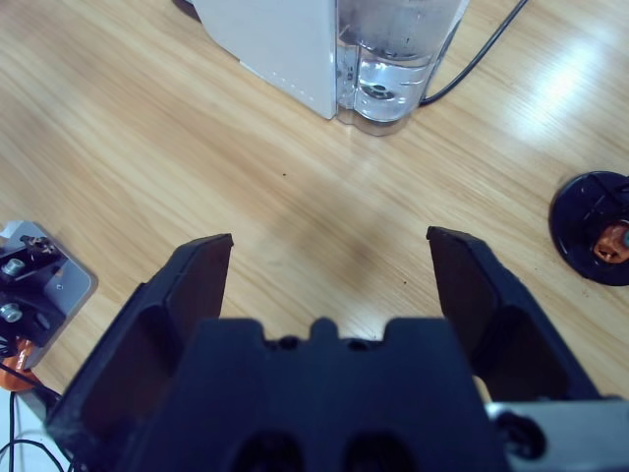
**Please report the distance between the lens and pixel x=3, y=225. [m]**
Roughly 0.301 meters.

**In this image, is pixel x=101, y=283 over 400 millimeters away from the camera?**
No.

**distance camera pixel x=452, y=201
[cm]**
Roughly 28.5 centimeters from the viewpoint.

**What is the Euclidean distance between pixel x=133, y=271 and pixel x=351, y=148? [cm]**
It's about 25.0 centimeters.

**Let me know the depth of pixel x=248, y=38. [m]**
Depth: 0.274 meters.

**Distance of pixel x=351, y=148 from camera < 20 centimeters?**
No.

